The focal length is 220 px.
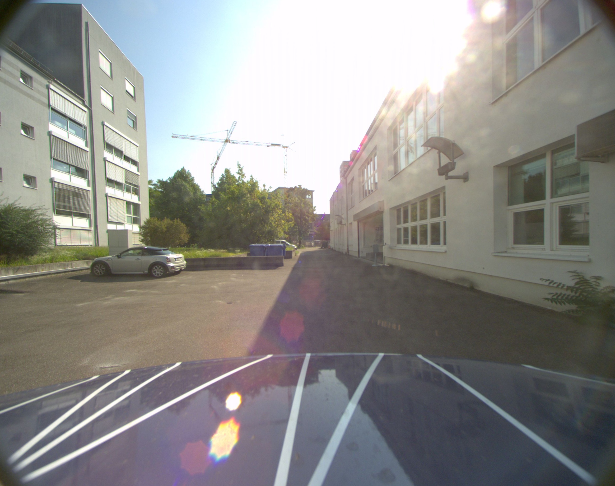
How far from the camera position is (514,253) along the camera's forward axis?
16.7 ft

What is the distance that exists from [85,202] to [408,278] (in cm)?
2373

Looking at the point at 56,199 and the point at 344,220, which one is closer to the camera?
the point at 56,199

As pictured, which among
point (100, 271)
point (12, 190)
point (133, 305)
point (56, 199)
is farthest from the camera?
point (56, 199)

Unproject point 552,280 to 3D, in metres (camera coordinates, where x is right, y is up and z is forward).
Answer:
(4.49, -0.65, 3.98)

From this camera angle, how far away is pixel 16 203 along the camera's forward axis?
12.4 metres

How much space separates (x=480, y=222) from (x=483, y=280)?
149cm

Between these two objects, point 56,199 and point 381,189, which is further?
point 56,199

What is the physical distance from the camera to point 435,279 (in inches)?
303

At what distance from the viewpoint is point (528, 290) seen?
14.6ft

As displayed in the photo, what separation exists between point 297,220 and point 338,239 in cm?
2050

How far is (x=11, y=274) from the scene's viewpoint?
7.67 meters

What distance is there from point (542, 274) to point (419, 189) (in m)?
5.22

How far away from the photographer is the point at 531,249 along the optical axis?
202 inches

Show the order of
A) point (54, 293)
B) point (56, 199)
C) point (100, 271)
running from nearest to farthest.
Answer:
point (54, 293) < point (100, 271) < point (56, 199)

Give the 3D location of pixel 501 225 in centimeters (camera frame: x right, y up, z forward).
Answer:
(460, 47, 515)

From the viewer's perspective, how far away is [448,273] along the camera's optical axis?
274 inches

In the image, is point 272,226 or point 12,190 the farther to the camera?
point 272,226

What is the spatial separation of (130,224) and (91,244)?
5.08 metres

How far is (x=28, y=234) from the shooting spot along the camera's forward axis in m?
8.19

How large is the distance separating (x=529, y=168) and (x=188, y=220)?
3726 cm

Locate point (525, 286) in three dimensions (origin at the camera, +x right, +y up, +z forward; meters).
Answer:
(4.48, -0.85, 4.47)

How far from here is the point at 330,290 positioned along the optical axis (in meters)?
6.95
